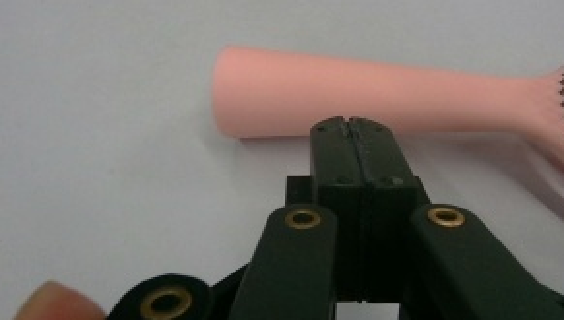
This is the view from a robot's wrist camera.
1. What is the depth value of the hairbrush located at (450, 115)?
123mm from the camera.
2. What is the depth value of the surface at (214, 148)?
155mm from the camera.
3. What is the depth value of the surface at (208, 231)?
138mm from the camera.
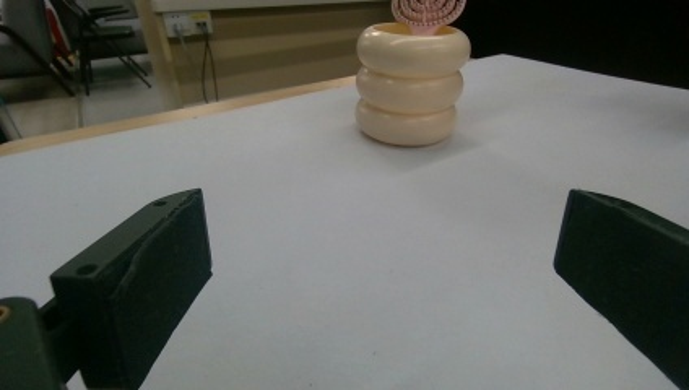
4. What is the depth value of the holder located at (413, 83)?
308mm from the camera.
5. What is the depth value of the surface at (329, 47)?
1673mm from the camera.
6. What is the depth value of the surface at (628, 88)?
499mm from the camera.
